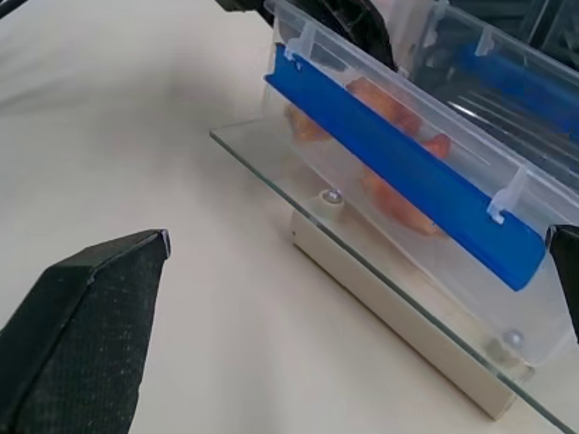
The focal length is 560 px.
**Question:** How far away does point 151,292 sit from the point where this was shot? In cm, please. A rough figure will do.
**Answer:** The camera is 10 centimeters from point 151,292.

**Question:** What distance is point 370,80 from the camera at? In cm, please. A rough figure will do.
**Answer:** I'd say 20 centimeters.

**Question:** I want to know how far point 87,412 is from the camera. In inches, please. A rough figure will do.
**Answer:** That's 3 inches.

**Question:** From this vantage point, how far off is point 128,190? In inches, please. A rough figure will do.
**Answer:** I'd estimate 11 inches.

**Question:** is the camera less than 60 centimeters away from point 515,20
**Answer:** yes

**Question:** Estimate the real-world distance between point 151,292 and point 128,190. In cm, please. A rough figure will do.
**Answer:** About 19 centimeters apart.

